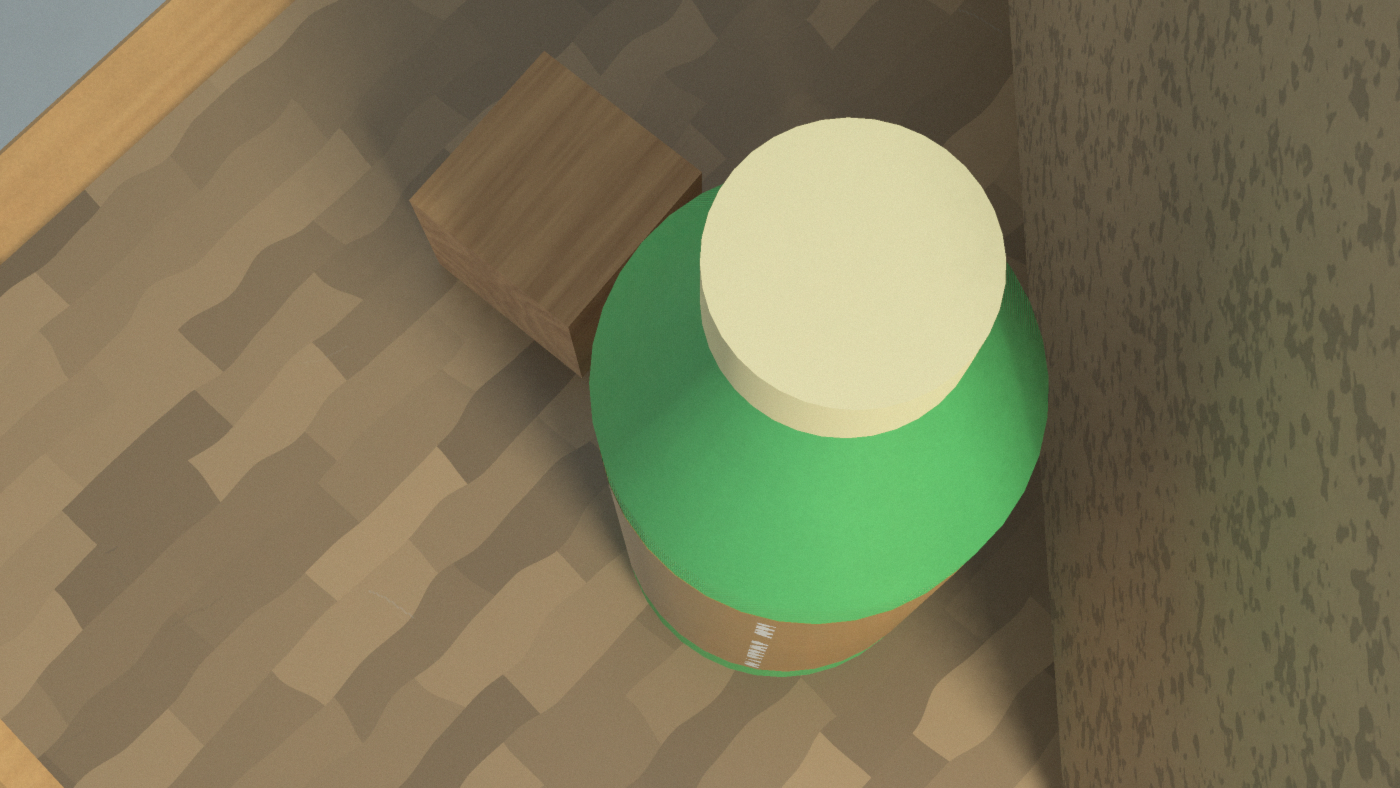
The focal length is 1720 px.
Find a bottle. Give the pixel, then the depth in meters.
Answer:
(816,396), 0.166 meters

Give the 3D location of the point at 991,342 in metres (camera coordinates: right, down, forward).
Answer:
(0.033, -0.006, 0.195)

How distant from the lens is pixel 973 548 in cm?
21.0

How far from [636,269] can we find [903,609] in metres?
0.062

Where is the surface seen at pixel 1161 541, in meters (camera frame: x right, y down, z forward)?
(0.065, 0.021, 0.244)

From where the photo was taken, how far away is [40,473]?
12.88 inches

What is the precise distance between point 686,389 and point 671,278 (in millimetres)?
15

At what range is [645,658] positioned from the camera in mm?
319

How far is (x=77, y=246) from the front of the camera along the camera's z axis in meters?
0.338

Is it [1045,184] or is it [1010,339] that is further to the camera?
[1045,184]

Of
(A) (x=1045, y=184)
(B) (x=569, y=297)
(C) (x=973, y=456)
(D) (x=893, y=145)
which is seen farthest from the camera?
(A) (x=1045, y=184)

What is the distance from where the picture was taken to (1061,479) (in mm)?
309

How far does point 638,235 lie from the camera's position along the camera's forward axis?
300 millimetres

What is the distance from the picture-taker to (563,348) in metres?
0.318

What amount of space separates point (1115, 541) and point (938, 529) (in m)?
0.078

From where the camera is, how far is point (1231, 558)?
21.3 cm

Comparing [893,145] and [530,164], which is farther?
[530,164]

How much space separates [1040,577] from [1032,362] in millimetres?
121
